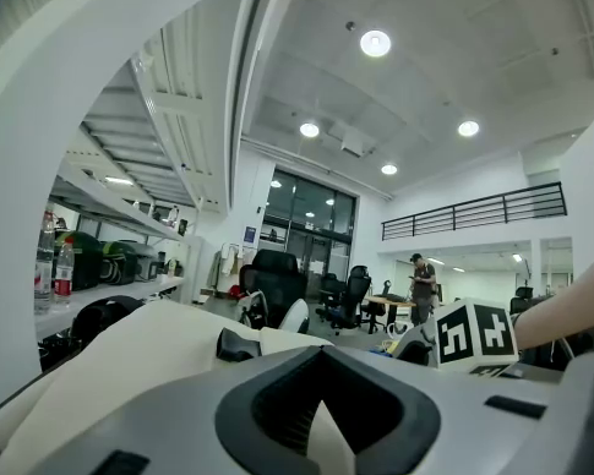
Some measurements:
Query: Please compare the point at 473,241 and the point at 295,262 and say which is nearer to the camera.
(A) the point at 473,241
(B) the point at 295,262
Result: B
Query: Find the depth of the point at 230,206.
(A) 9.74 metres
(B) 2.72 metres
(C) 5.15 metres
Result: C
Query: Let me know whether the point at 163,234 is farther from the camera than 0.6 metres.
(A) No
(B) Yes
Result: B
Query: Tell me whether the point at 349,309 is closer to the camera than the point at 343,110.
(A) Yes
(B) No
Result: A
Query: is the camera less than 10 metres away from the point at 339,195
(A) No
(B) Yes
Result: B
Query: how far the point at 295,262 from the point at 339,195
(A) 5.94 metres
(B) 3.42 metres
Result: A
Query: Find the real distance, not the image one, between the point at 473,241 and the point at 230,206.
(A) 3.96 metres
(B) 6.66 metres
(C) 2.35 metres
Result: B
